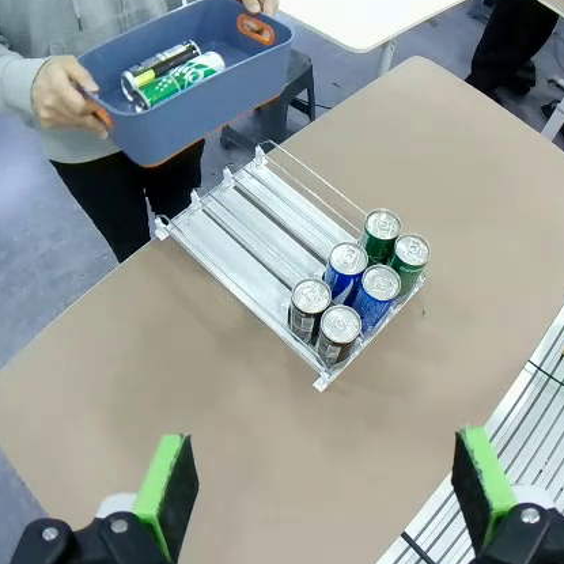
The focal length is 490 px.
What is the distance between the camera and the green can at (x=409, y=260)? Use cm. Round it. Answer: 65 cm.
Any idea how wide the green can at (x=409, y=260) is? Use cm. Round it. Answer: 4 cm.
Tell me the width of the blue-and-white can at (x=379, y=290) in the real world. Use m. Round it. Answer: 0.05 m.
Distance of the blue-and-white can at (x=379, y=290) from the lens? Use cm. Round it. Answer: 62 cm.
